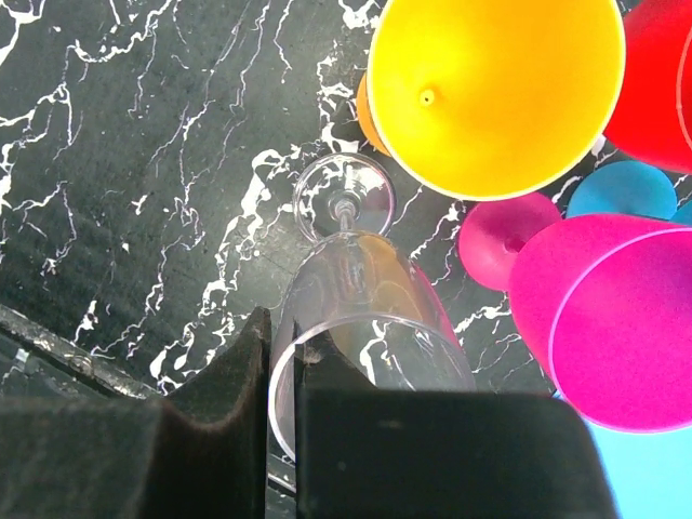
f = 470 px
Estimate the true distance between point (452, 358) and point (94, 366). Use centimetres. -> From point (452, 358) to point (94, 366) it is 34.5 cm.
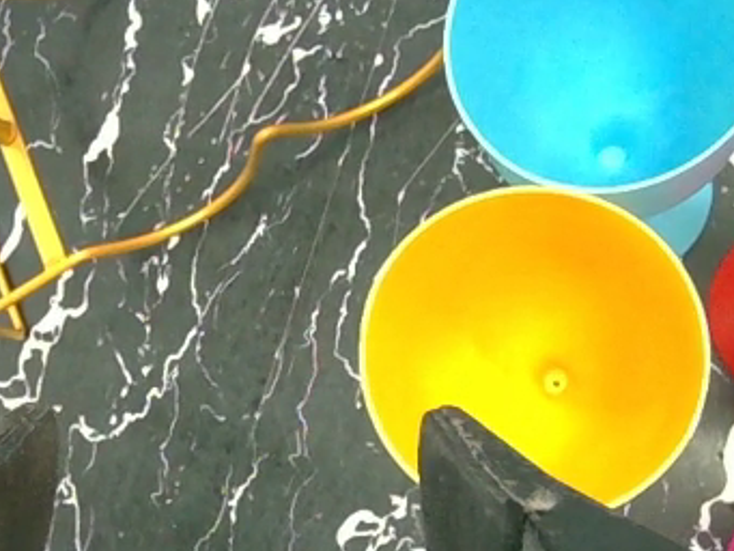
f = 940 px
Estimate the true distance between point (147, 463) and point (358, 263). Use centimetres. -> From point (147, 463) to point (358, 263) it is 13.7 cm.
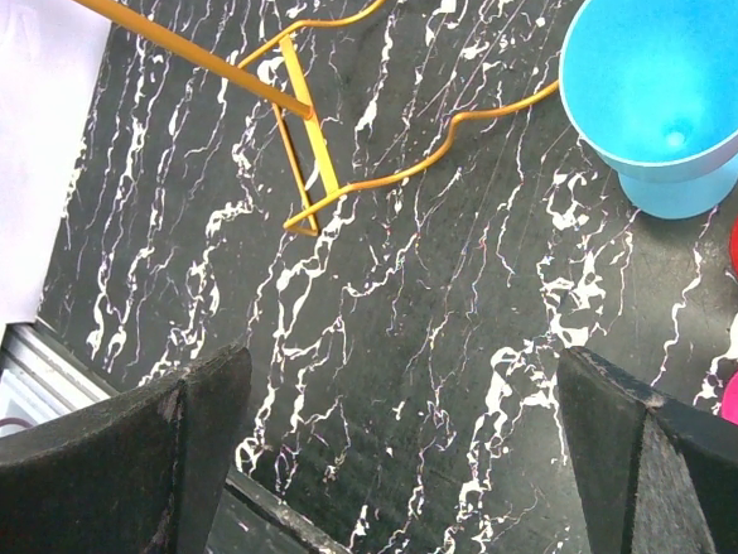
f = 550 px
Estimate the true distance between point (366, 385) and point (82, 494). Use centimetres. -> From point (366, 385) to point (82, 494) it is 38.0 cm.
